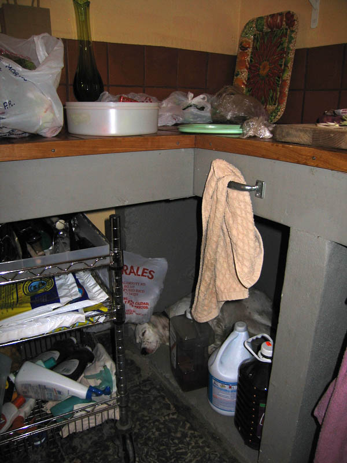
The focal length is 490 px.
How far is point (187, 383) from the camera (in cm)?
174.4
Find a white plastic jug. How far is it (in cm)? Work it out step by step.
Pixel: (227, 370)
Opposite edges: (218, 412), (239, 322)
Apparent size = √((239 − 218)² + (412 − 322)²) = 92 px
Real size ≈ 30.0 cm
Distance = focal length × real size / apparent size = 490 × 30.0 / 92 = 159.8 cm
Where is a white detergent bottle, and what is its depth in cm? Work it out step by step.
Pixel: (51, 384)
Opposite edges: (15, 377), (108, 394)
Apparent size = √((108 − 15)² + (394 − 377)²) = 95 px
Real size ≈ 28.9 cm
Distance = focal length × real size / apparent size = 490 × 28.9 / 95 = 149.1 cm
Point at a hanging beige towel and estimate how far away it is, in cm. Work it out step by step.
Pixel: (226, 243)
Opposite edges: (213, 318), (231, 165)
Apparent size = √((231 − 213)² + (318 − 165)²) = 154 px
Real size ≈ 40.5 cm
Distance = focal length × real size / apparent size = 490 × 40.5 / 154 = 128.9 cm
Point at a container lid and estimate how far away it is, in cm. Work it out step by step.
Pixel: (110, 105)
Opposite edges: (66, 105), (158, 106)
Apparent size = √((158 − 66)² + (106 − 105)²) = 92 px
Real size ≈ 25.1 cm
Distance = focal length × real size / apparent size = 490 × 25.1 / 92 = 133.7 cm
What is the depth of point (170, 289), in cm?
217.2
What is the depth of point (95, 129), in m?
1.33
